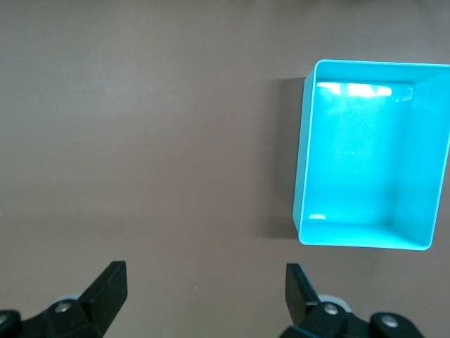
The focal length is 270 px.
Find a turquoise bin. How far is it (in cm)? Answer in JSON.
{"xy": [375, 126], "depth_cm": 55.1}
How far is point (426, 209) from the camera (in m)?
0.48
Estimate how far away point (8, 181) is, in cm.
58.9
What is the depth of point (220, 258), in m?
0.61
